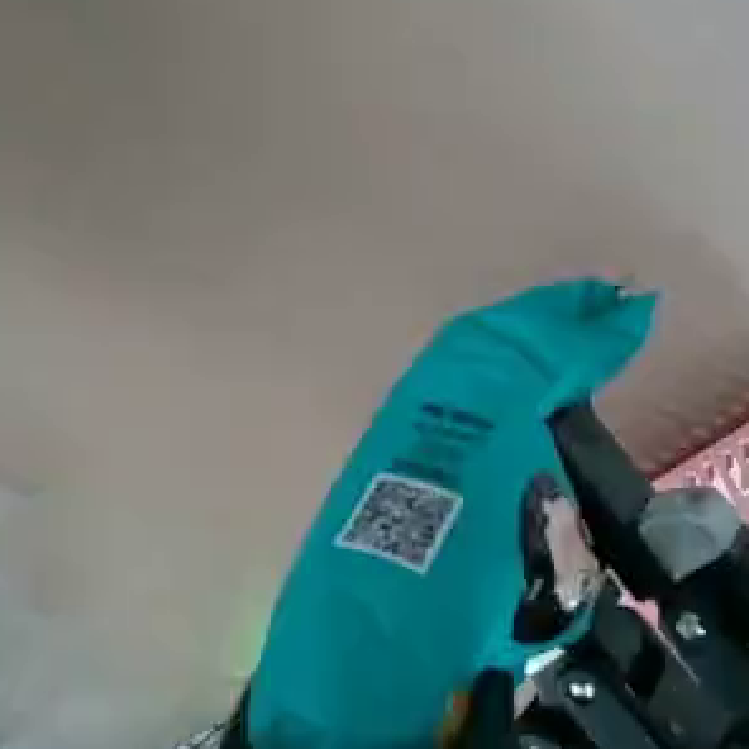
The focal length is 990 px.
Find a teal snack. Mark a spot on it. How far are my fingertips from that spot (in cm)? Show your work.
Where the fingertips would meet: at (385, 719), depth ≈ 15.6 cm
Teal snack: at (401, 590), depth ≈ 14.0 cm
Ahead = object depth − fingertip depth = 14.0 − 15.6 = -1.6 cm
Right of the fingertips ≈ 0.3 cm
Down from the fingertips ≈ -2.4 cm
Distance = √(ahead² + right² + down²) = √((-1.6)² + 0.3² + (-2.4)²) = 2.9 cm
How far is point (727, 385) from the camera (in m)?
0.738
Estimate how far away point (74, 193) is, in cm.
50.7
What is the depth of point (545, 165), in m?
0.560
